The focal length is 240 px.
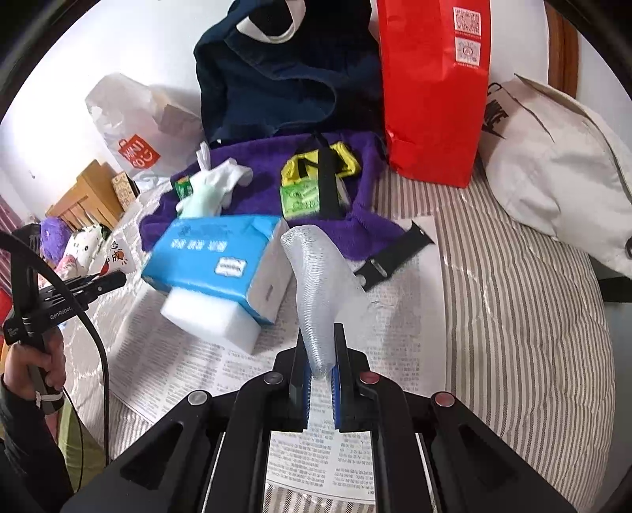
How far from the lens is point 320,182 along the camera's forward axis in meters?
0.268

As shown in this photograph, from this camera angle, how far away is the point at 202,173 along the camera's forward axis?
313mm

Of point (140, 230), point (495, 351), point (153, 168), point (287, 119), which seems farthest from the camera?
point (153, 168)

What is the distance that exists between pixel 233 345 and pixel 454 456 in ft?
0.566

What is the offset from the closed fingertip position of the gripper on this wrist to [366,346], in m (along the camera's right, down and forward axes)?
(0.036, 0.026, 0.056)

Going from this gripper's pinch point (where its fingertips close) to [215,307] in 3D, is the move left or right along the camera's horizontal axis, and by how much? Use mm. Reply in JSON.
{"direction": "left", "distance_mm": 83}

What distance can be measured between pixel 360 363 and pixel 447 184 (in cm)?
28.2

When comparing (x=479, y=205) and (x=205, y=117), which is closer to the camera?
(x=479, y=205)

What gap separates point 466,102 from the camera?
6.93 inches

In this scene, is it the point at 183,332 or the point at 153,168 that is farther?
the point at 153,168

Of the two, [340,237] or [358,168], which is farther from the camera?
[358,168]

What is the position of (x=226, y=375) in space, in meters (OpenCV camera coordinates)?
(-0.085, 0.096, 0.190)

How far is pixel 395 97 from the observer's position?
211 millimetres

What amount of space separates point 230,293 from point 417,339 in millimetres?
151

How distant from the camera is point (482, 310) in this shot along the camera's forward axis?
18.0cm

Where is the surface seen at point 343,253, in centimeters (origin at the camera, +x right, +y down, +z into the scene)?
(2.2, -1.5, 23.2)

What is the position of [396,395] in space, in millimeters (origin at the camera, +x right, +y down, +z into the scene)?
(24, 40, 66)

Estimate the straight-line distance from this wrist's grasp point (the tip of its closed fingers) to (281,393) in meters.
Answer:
0.059

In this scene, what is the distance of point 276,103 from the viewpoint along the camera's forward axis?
0.384 meters

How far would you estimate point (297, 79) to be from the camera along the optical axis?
0.341 m

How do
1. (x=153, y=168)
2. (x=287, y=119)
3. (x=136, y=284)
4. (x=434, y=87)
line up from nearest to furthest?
(x=434, y=87), (x=136, y=284), (x=287, y=119), (x=153, y=168)

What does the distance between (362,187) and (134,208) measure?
542 millimetres

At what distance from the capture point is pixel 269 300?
0.203 meters

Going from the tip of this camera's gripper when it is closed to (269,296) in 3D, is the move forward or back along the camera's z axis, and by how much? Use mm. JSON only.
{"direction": "forward", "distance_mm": 73}

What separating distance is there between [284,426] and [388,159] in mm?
328

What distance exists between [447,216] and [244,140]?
363 millimetres

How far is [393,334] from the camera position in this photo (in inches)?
7.33
